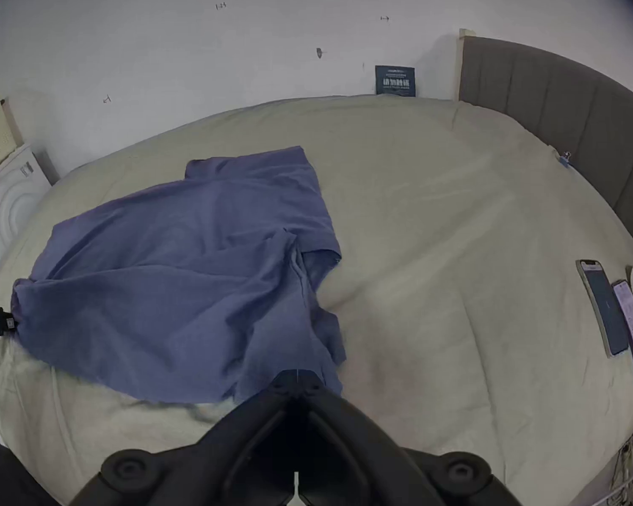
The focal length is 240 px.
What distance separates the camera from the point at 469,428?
0.124 meters

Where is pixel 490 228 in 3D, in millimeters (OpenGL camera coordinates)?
(216, 33, -250)

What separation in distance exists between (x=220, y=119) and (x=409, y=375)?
875 mm

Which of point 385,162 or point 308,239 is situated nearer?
point 308,239

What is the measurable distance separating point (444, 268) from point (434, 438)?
0.512 feet

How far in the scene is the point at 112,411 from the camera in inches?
5.40

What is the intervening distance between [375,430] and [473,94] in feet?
3.537

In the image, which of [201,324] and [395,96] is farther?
[395,96]

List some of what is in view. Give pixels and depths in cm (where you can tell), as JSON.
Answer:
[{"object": "grey headboard", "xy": [596, 141]}, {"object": "blue short-sleeved shirt", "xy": [166, 271], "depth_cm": 21.9}]

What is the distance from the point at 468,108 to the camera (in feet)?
2.016

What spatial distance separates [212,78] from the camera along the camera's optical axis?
2.467ft

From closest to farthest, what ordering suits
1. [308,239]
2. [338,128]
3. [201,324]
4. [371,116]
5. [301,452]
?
[301,452] → [201,324] → [308,239] → [338,128] → [371,116]

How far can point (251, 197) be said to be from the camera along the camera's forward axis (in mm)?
304

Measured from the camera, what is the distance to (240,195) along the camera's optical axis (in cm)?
30.9

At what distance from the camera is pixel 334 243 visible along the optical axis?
0.779 feet

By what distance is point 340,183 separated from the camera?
328 mm

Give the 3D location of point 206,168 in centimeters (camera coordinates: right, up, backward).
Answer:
(-17.9, 14.4, -35.8)

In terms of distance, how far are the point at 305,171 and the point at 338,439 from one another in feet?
1.045
